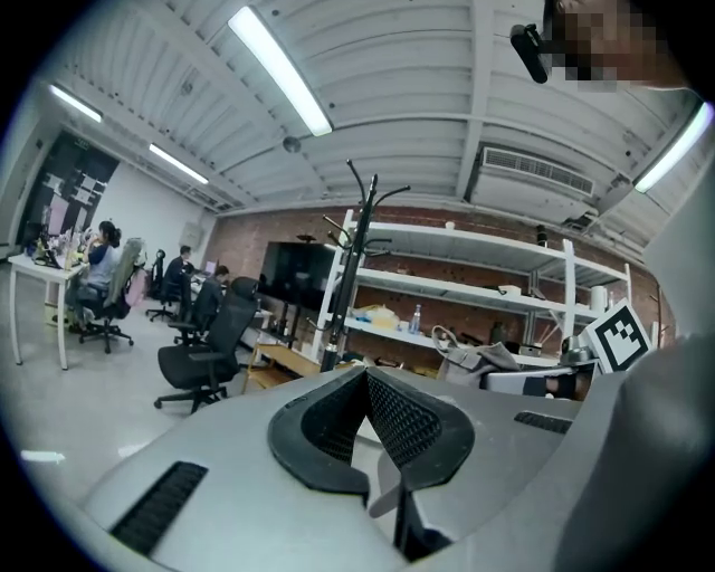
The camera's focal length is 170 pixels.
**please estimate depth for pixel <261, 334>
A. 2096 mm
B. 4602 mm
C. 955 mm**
A. 2096 mm

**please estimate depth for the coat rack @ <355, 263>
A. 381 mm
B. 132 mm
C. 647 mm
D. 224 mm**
C. 647 mm

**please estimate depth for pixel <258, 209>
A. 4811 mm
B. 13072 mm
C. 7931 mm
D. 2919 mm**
D. 2919 mm

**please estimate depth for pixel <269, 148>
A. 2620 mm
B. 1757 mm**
B. 1757 mm

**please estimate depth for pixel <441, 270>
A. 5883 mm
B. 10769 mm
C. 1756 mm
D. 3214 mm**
C. 1756 mm

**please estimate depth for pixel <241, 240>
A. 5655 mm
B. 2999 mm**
B. 2999 mm

